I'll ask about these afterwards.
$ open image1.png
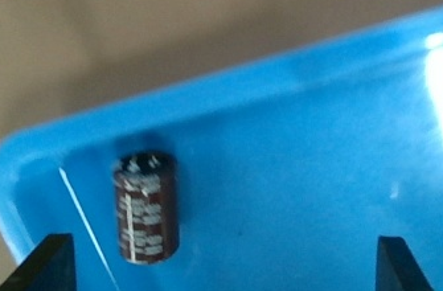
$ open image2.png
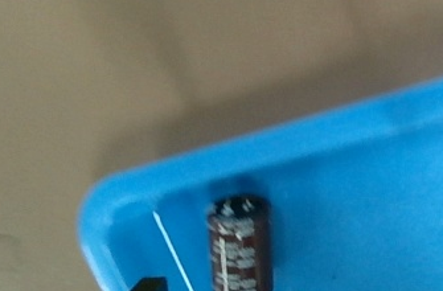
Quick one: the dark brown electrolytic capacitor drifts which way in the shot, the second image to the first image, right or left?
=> left
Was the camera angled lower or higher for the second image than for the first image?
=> higher
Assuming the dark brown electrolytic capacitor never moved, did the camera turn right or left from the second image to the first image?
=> right
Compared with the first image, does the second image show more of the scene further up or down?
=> up
